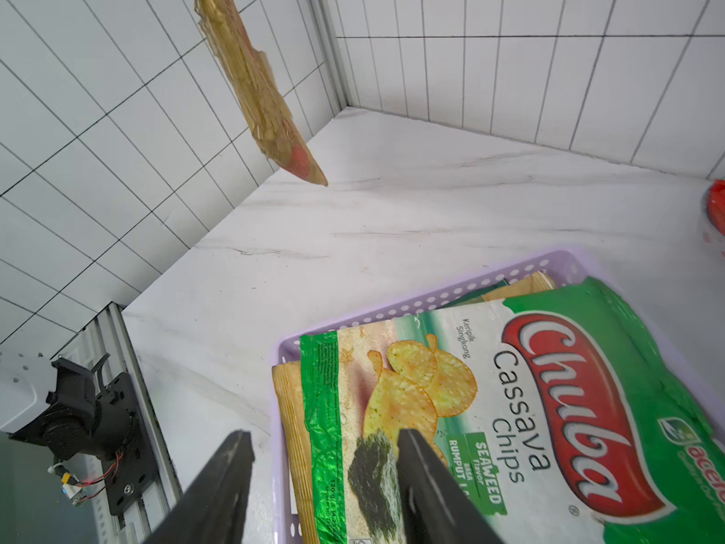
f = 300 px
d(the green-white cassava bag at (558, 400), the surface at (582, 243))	23.9 cm
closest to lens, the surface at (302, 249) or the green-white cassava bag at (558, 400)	the green-white cassava bag at (558, 400)
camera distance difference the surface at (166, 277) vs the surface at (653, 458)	37.4 cm
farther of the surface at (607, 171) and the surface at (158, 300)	the surface at (158, 300)
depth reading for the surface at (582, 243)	42.3 cm
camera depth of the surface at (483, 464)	25.0 cm
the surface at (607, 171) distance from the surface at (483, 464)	42.7 cm
